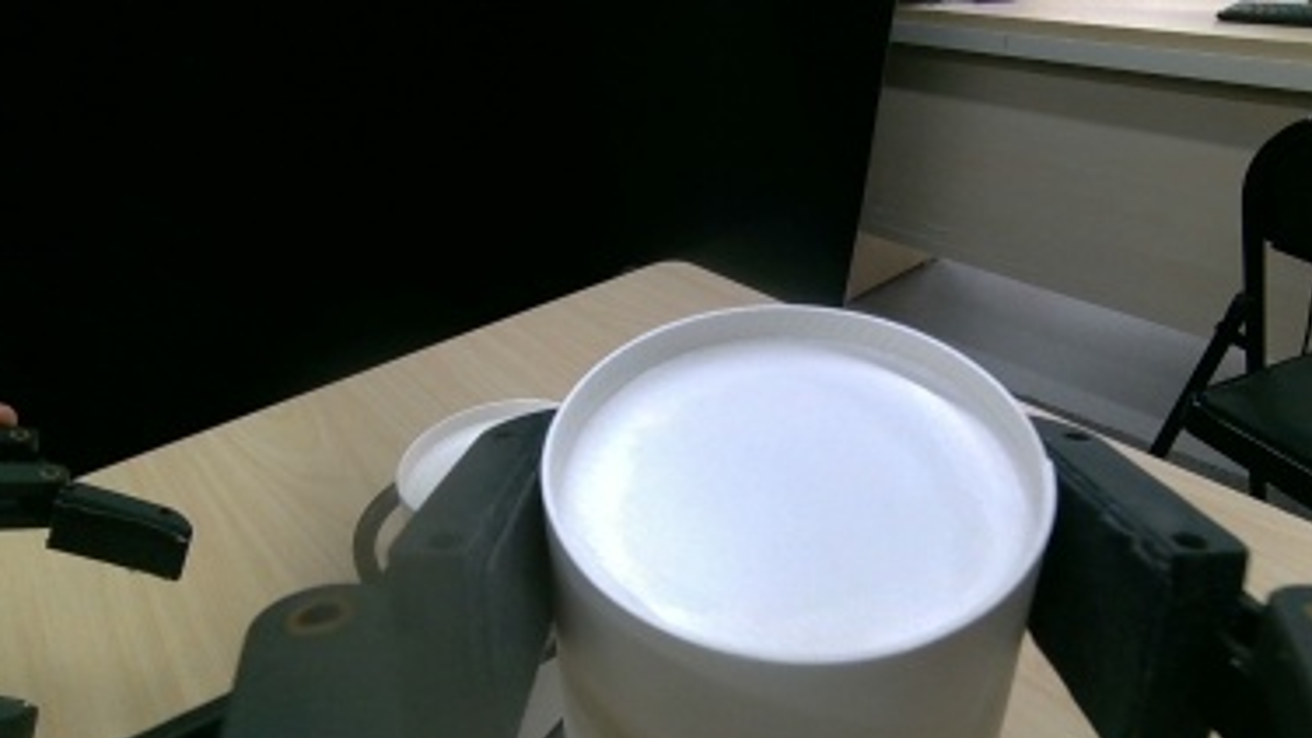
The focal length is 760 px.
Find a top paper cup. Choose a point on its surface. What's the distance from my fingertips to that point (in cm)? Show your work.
Where the fingertips would meet: at (775, 477), depth ≈ 11.2 cm
Top paper cup: at (792, 526), depth ≈ 8.3 cm
Forward = object depth - fingertip depth = 8.3 - 11.2 = -2.9 cm
Right of the fingertips ≈ 0.0 cm
Down from the fingertips ≈ 0.3 cm
Distance = sqrt(forward^2 + right^2 + down^2) = sqrt((-2.9)^2 + 0.0^2 + 0.3^2) = 2.9 cm
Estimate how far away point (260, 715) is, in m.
0.053
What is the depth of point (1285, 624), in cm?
6.2
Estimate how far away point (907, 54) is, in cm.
159.0
